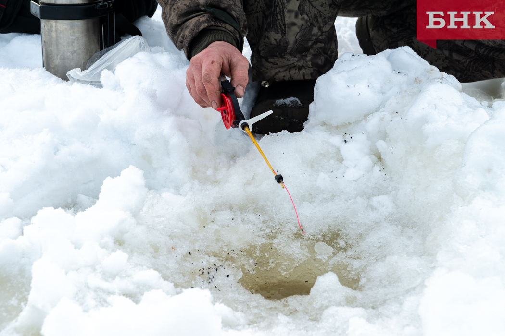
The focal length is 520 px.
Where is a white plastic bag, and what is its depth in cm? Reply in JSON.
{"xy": [108, 60], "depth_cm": 100.7}
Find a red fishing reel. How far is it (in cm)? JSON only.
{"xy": [230, 107], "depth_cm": 75.9}
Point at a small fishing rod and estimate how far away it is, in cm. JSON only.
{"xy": [246, 126], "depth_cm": 74.6}
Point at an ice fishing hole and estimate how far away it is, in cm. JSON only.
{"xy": [290, 271], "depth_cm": 68.8}
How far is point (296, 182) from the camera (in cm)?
80.3
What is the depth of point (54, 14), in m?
0.967
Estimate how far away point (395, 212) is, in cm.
74.9
